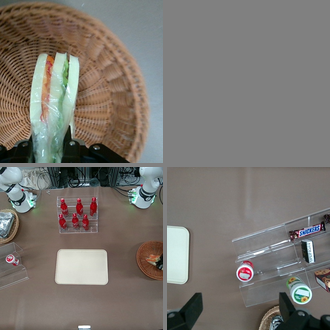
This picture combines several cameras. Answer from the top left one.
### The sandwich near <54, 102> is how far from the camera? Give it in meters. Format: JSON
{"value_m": 0.140}

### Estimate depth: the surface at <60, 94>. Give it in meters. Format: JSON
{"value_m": 0.145}

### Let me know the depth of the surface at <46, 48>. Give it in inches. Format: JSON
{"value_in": 8.6}

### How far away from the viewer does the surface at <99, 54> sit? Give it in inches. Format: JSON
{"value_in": 7.8}

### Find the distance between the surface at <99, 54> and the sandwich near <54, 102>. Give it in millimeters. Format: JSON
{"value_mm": 95}

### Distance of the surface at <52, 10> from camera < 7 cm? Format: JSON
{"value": false}

